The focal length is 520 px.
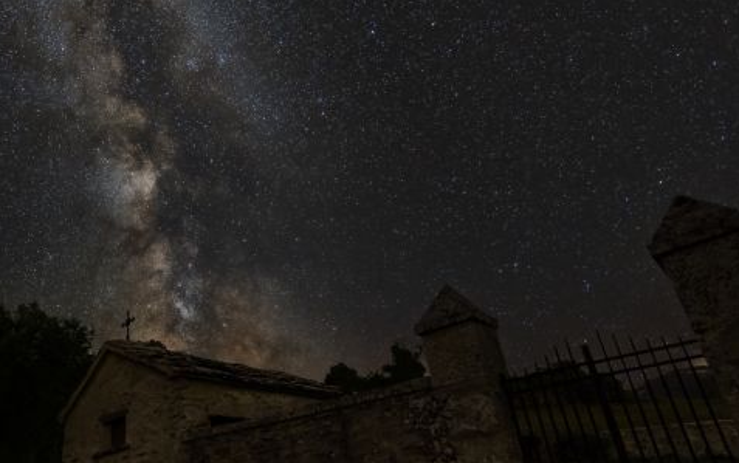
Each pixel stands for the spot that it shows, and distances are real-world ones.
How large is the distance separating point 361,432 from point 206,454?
145 inches

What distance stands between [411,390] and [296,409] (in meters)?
2.19

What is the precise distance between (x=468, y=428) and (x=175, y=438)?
6.28 metres

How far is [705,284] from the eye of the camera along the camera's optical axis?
22.5 feet

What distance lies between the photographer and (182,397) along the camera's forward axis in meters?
10.3

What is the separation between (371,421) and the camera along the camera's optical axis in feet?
25.6

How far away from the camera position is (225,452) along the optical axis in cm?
924

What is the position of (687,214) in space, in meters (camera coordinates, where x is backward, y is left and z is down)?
(-7.12, -3.46, -0.11)

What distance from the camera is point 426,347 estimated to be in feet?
25.1

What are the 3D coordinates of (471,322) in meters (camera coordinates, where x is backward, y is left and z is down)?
(-7.44, -1.27, 1.28)

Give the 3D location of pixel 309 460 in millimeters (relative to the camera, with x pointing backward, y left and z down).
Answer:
(-8212, 990, 3775)

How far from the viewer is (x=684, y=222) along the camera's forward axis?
707 centimetres

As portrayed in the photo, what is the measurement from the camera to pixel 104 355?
11.9 m

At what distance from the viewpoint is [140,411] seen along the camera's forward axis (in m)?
10.7

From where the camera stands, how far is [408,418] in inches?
296
